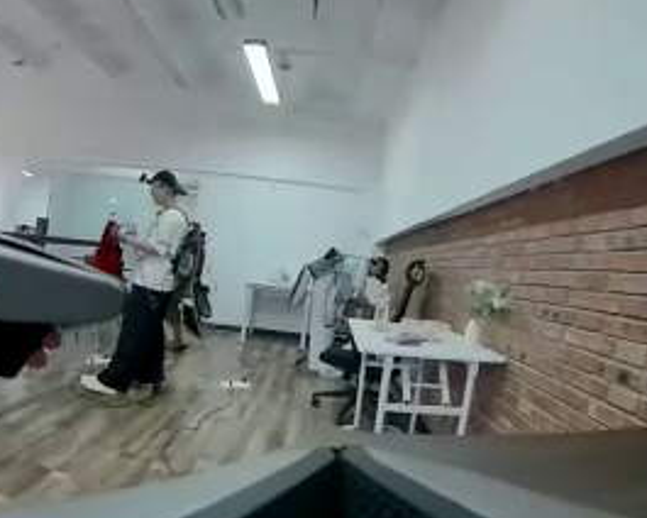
Prompt: Distance from camera to point (42,74) minus distance to point (372,52): what is it?
Response: 80 cm.

Prompt: which is nearer, point (355,20) or point (233,411)
Response: Point (233,411).

Prompt: dist point (531,84) to point (372,52)?
Response: 252 cm.

Prompt: Can you tell if point (42,441) is closer to the camera than point (228,123)? (yes/no)
Response: Yes.

